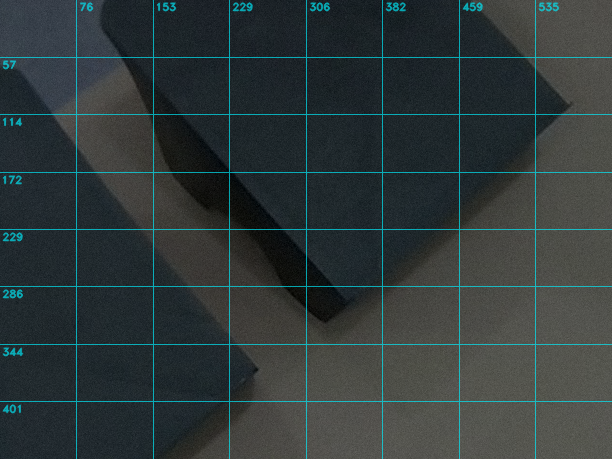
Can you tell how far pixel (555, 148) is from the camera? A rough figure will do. 507 mm
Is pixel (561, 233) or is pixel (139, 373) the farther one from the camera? Pixel (561, 233)
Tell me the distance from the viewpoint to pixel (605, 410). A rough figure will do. 414 mm
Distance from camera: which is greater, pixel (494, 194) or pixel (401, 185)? Pixel (494, 194)
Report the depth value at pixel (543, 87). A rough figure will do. 455 mm
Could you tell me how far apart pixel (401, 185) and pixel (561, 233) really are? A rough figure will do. 138 mm
